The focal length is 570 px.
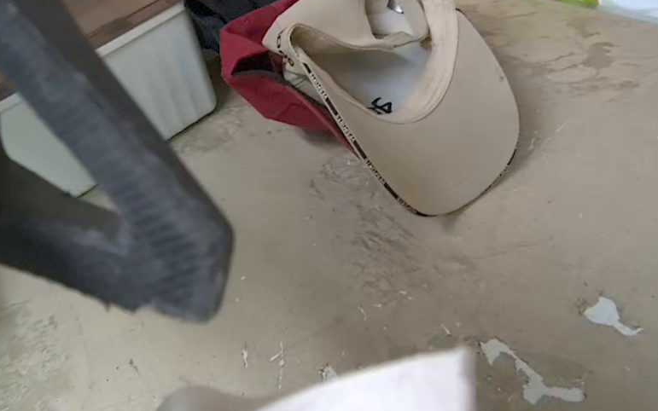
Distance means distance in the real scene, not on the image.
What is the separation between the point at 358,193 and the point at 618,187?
20.1 centimetres

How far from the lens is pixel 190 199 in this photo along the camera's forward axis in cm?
6.7

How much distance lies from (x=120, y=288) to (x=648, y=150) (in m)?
0.494

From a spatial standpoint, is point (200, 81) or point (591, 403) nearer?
point (591, 403)

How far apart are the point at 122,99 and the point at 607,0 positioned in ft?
2.409

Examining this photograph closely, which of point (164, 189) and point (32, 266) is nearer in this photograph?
point (164, 189)

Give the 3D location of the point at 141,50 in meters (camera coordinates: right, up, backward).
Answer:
(-0.191, 0.146, -0.555)

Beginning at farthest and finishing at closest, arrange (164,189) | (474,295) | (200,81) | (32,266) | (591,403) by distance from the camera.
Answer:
(200,81)
(474,295)
(591,403)
(32,266)
(164,189)

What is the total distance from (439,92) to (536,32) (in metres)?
0.211

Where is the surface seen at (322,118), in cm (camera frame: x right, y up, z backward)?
(-0.8, 6.8, -47.0)

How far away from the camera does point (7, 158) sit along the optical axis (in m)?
0.103

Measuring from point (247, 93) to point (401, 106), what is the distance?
13.8 cm

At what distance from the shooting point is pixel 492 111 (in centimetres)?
48.7

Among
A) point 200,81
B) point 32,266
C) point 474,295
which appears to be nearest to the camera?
point 32,266

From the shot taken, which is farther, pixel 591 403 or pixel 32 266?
pixel 591 403

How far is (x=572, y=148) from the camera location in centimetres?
50.1

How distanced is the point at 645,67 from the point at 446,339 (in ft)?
1.111

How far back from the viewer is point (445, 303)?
0.417 m

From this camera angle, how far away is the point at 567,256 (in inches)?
16.74

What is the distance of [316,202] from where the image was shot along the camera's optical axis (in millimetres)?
517

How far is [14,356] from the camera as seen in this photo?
17.91 inches

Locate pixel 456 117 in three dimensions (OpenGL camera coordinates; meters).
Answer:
(0.103, 0.070, -0.485)

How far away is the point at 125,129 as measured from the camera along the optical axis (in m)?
0.067
